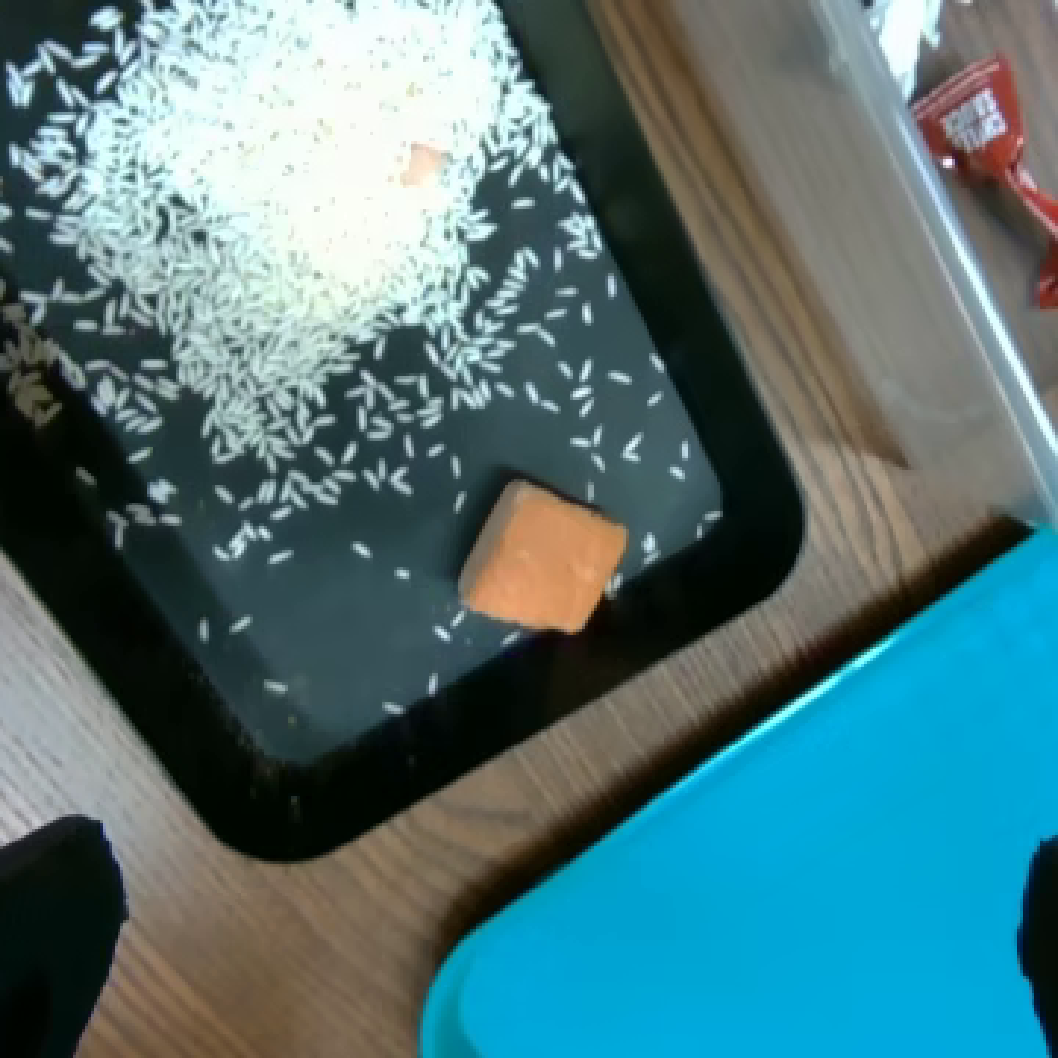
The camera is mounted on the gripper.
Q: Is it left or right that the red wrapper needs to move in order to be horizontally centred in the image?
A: Left.
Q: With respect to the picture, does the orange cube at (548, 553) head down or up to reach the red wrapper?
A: Up.
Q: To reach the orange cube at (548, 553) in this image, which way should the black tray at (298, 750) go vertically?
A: Up.
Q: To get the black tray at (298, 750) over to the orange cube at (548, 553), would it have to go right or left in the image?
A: Right.
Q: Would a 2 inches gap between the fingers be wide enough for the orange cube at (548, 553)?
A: Yes.
